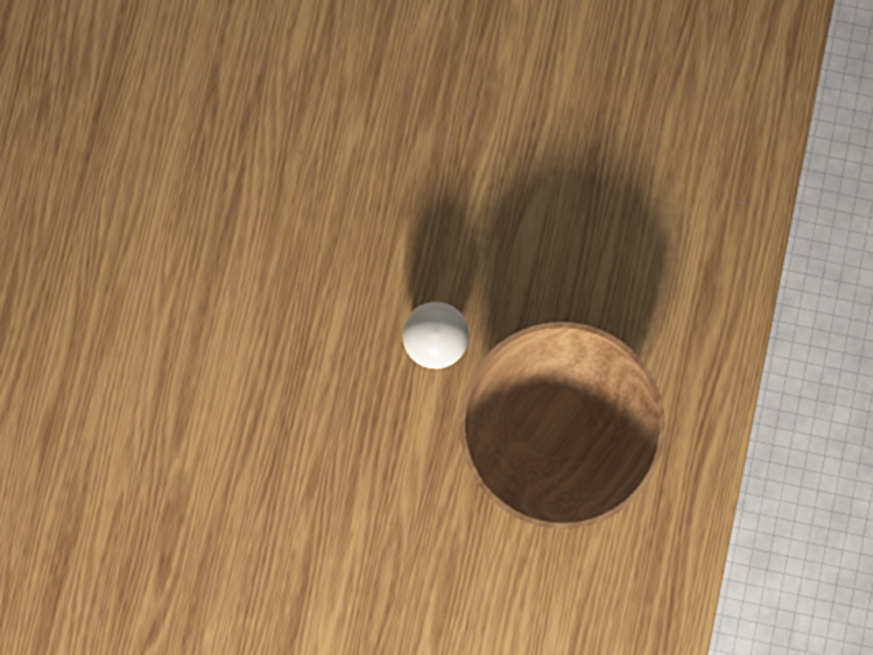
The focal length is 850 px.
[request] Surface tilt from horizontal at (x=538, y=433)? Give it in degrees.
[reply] Approx. 0°.
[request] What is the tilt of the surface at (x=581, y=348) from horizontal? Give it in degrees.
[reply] Approx. 54°.
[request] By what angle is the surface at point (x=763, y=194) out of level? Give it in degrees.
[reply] Approx. 0°.
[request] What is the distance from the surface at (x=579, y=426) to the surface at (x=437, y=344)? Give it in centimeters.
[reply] Approx. 10.6cm.
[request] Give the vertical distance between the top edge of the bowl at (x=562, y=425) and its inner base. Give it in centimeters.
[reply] Approx. 4.4cm.
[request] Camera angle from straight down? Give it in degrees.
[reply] Approx. 3°.
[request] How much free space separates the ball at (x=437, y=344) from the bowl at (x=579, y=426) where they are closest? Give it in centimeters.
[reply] Approx. 1.8cm.
